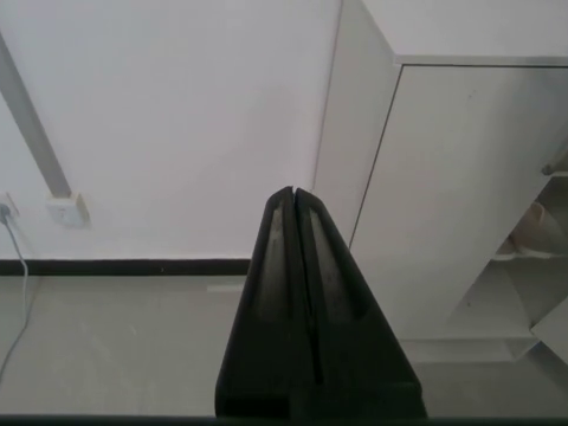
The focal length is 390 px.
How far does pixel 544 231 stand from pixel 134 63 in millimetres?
803

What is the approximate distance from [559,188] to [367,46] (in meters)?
0.573

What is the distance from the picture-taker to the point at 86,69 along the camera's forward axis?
618 millimetres

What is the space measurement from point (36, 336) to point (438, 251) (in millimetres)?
894

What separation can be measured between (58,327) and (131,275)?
204 mm

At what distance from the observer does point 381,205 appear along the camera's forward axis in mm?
489

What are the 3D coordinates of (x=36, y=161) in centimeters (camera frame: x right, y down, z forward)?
(-46.9, -9.7, 71.2)

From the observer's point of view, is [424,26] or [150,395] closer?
[424,26]

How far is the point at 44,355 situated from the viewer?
85.7 cm

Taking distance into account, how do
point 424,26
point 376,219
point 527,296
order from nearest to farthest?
point 424,26 → point 376,219 → point 527,296

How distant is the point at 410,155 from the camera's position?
0.436 meters

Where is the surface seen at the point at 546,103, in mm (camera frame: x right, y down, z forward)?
(262, -110, 407)

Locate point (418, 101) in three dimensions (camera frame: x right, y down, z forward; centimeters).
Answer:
(12.9, -10.8, 38.6)

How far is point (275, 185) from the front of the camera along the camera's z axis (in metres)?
0.808

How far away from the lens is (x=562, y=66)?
379mm

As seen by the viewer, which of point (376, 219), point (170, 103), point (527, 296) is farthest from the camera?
point (527, 296)

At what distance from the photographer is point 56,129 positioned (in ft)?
2.264

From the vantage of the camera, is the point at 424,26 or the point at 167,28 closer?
the point at 424,26

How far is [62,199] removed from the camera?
78.7cm

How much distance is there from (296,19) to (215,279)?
2.145ft

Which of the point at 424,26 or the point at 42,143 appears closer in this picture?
the point at 424,26

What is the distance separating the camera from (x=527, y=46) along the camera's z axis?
0.372 m

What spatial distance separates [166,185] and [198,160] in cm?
9.7
